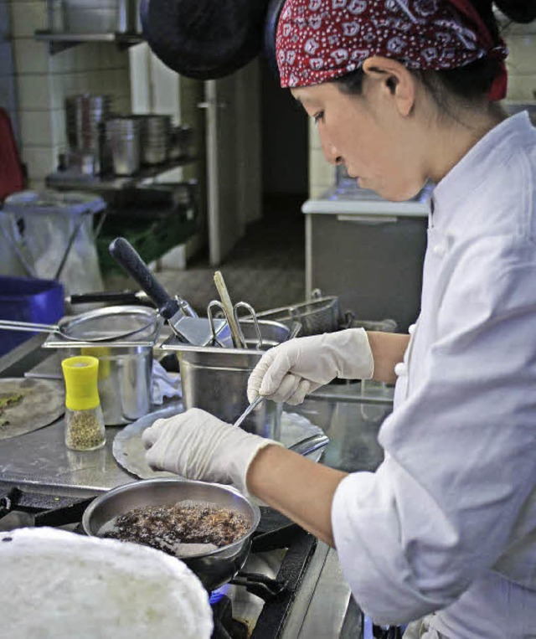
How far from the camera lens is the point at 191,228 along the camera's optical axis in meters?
5.56

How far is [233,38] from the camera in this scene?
6.98 feet

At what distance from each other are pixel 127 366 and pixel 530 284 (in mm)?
1072

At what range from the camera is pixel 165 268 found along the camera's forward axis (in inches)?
274

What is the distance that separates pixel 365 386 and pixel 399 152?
1055mm

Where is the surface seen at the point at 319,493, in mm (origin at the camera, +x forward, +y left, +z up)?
(1046, -64, -216)

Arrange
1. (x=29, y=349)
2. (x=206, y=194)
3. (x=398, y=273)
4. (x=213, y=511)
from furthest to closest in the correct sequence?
(x=206, y=194)
(x=398, y=273)
(x=29, y=349)
(x=213, y=511)

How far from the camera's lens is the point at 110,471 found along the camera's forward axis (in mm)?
1637

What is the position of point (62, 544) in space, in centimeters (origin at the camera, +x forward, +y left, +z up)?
(117, 28, -31)

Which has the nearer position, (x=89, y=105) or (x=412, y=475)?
(x=412, y=475)

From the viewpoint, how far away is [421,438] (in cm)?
93

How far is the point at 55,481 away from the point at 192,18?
1197 millimetres

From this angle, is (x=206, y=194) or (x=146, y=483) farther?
(x=206, y=194)

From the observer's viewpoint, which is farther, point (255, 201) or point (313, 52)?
point (255, 201)

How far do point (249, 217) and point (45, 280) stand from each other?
17.4 ft

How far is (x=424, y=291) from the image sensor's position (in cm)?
114

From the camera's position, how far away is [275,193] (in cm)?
994

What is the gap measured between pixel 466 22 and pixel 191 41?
1255mm

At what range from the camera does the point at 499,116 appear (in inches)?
41.6

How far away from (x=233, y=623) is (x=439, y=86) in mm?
791

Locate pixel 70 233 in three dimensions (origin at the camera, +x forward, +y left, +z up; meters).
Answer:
(4.41, 1.03, 0.45)

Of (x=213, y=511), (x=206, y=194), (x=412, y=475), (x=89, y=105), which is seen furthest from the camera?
(x=206, y=194)

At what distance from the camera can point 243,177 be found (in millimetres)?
8023
